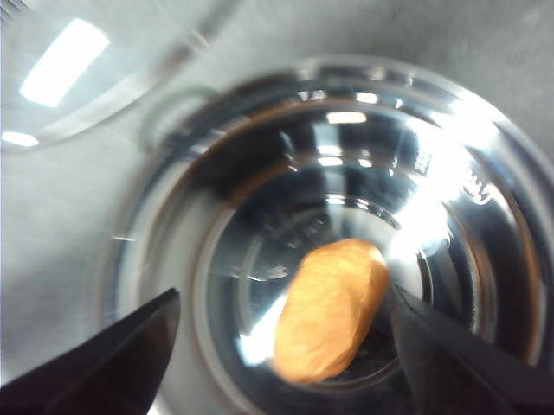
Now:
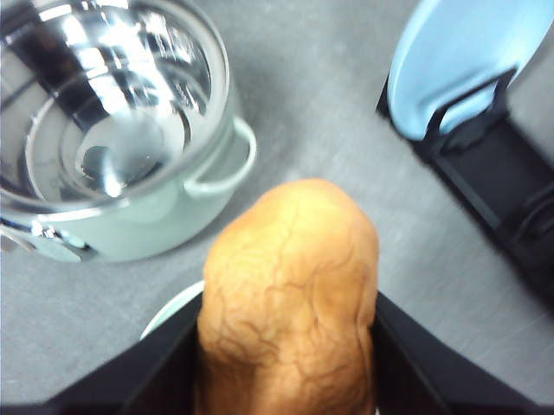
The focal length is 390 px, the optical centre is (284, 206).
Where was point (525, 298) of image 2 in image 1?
out of view
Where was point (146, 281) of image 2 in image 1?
out of view
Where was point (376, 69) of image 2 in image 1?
out of view
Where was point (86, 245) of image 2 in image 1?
out of view
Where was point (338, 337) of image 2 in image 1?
moved
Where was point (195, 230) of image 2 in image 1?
out of view
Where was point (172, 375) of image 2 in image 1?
on the gripper
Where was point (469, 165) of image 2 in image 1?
out of view
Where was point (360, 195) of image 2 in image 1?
out of view
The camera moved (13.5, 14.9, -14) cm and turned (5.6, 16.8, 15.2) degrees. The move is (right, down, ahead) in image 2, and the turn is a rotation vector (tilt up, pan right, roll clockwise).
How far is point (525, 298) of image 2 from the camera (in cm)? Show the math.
In image 1: out of view, so can't triangulate
Estimated depth ≈ 38.6 cm
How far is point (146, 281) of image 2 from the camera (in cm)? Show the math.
In image 1: out of view, so can't triangulate
Estimated depth ≈ 39.5 cm
